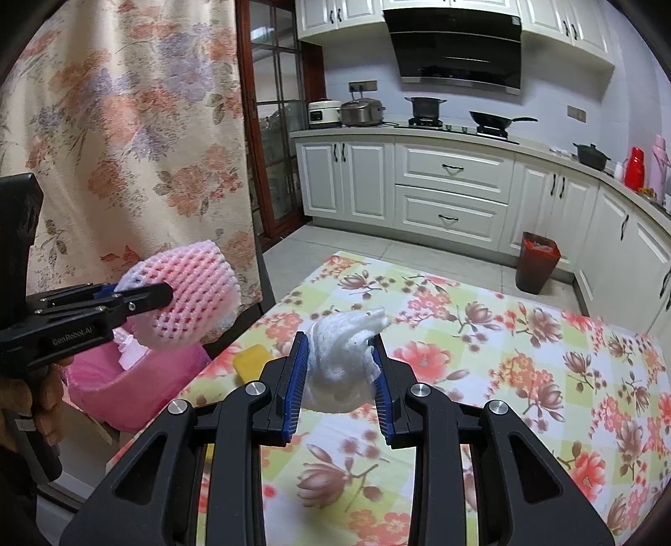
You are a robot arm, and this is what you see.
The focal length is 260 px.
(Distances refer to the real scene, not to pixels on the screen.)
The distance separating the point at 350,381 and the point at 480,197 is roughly 155 cm.
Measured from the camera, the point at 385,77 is 159 cm away.
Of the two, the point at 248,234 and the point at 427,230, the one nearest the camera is the point at 248,234.
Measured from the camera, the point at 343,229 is 201 cm away.
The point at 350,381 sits 11 cm from the camera.
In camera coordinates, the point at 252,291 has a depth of 71 cm.
